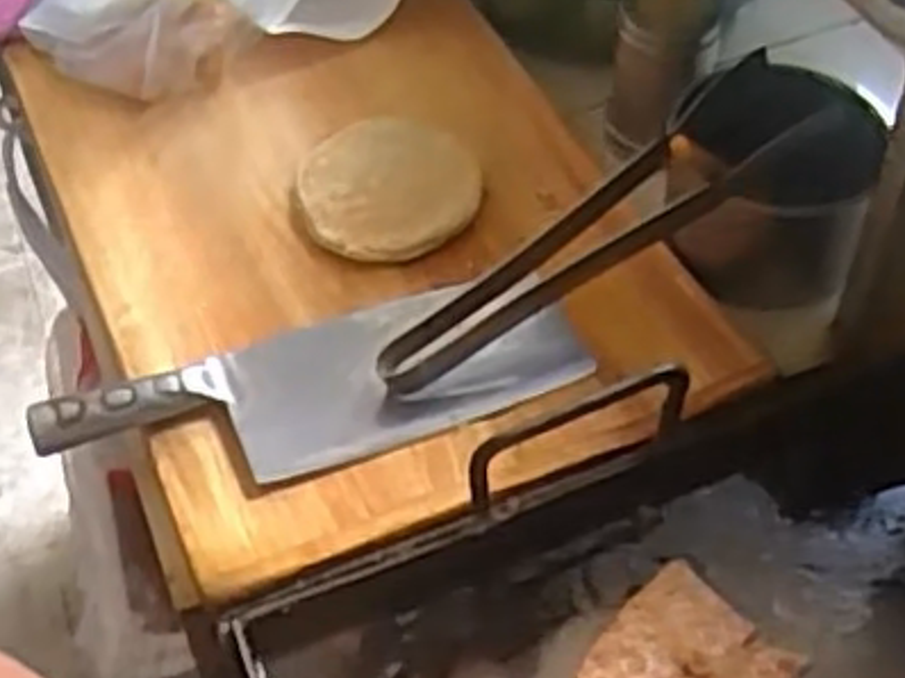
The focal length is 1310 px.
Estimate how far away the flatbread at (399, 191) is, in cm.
83.2
